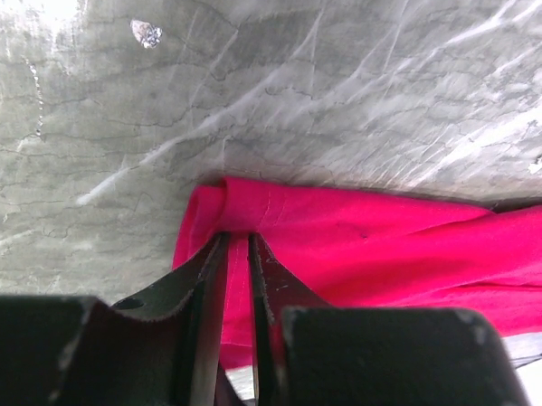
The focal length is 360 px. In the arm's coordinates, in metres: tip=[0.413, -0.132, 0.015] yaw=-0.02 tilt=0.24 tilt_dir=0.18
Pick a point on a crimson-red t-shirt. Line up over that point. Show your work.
Crimson-red t-shirt: at (352, 240)
Where the gripper would land: (237, 238)
Gap right in the image ≈ 0.052 m
Gap up in the image ≈ -0.011 m
Image right, in the arm's axes = (cos(yaw), sin(yaw)) = (cos(-0.02), sin(-0.02)) = (1.000, -0.020)
Image up, in the arm's axes = (-sin(yaw), cos(yaw)) = (0.020, 1.000)
Move = gap right × image right + gap up × image up = 0.052 × (1.000, -0.020) + (-0.011) × (0.020, 1.000) = (0.052, -0.012) m
Target = tip + move = (0.413, -0.132) + (0.052, -0.012) = (0.465, -0.144) m
Length of the move = √(0.052² + (-0.012)²) = 0.053 m
Lined up before moving (within 0.02 m)? 0.053 ≥ 0.02, so no
